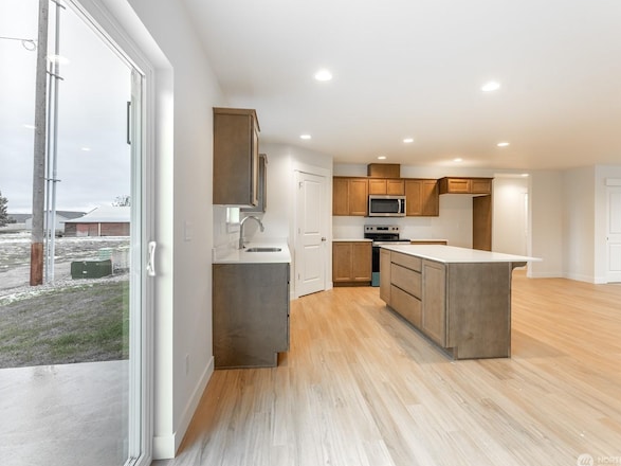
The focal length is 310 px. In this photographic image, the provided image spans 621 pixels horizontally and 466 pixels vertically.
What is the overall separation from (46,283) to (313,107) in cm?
295

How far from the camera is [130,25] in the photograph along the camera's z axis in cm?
129

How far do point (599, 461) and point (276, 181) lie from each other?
438 centimetres

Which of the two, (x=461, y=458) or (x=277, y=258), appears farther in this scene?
(x=277, y=258)

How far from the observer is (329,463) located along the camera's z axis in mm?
1545

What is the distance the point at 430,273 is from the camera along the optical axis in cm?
300

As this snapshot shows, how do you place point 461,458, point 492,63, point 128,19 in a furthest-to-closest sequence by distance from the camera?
point 492,63 > point 461,458 > point 128,19

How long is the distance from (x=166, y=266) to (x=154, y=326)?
308mm

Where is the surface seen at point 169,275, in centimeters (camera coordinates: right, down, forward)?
(-72, 22, 162)

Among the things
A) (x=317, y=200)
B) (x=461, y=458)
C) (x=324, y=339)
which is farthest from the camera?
(x=317, y=200)

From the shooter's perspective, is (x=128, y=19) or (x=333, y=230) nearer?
(x=128, y=19)

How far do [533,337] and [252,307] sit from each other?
2.93 meters

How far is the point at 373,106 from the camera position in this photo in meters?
3.29

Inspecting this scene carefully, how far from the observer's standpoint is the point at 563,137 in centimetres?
419

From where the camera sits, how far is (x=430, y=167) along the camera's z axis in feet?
21.8

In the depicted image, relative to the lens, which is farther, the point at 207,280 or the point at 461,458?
the point at 207,280

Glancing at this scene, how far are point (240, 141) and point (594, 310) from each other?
508 centimetres

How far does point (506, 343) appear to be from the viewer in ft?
9.03

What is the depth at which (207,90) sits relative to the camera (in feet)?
7.89

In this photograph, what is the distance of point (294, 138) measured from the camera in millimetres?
4620

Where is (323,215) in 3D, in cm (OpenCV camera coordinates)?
(24, -32, 558)

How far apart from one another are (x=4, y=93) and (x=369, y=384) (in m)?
2.42

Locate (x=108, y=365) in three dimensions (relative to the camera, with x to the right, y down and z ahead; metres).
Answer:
(-0.85, 0.56, 1.36)
